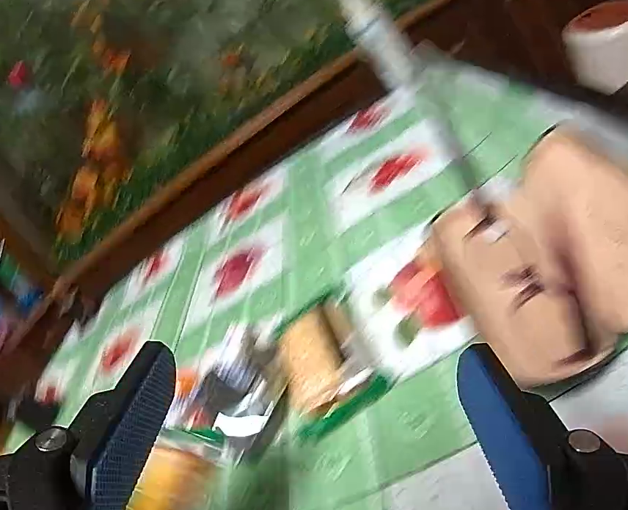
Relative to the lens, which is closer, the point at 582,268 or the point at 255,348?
the point at 582,268

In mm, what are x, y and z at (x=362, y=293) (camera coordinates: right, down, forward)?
(35, 29, 331)

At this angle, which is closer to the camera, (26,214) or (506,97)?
(506,97)

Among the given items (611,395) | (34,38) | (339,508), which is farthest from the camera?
(34,38)

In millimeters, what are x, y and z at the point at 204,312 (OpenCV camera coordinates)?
(-120, 64, 481)

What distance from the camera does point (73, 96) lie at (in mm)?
1259

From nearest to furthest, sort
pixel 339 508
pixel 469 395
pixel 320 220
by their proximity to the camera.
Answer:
pixel 469 395, pixel 339 508, pixel 320 220

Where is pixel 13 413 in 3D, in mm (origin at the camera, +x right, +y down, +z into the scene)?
(-399, 219, 477)

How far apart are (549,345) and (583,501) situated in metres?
0.150

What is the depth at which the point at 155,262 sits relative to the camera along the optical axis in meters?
0.760

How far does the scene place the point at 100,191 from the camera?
1403 millimetres

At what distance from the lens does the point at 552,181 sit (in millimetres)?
251

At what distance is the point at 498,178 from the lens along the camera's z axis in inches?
12.79

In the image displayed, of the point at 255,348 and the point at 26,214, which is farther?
the point at 26,214

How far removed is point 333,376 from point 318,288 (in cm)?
13.0

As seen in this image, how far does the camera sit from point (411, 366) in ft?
0.821

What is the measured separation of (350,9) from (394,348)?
45.6 cm

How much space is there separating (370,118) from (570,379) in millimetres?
514

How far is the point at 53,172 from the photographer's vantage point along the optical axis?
137.8 cm

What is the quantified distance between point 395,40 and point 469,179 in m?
0.294

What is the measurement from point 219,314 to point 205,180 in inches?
38.78

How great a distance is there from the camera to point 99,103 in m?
1.280

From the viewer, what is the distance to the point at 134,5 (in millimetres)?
1153
